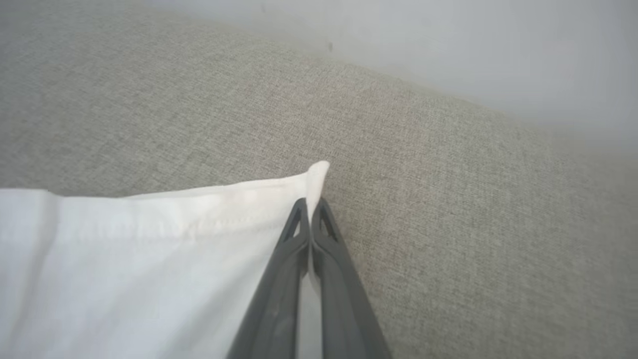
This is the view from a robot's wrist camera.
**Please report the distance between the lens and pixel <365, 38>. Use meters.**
0.270 m

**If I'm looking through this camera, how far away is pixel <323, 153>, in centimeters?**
11.5 cm

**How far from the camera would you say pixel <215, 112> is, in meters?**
0.125 m

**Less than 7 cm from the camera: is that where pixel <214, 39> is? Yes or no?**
no

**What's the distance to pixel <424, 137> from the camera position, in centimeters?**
12.3 cm

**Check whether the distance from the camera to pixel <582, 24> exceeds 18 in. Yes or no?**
no

